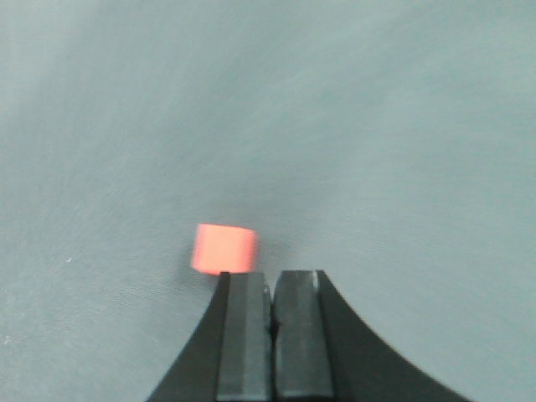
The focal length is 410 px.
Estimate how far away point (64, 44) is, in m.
0.43
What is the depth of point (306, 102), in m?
0.39
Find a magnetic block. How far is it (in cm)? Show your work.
Pixel: (224, 249)
Edge pixels: (194, 247), (254, 253)
Apparent size = √((254 − 194)² + (253 − 247)²) = 60 px
True size ≈ 4.9 cm
Depth = focal length × true size ÷ apparent size = 410 × 4.9 ÷ 60 = 33.5 cm
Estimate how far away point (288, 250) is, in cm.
34.8
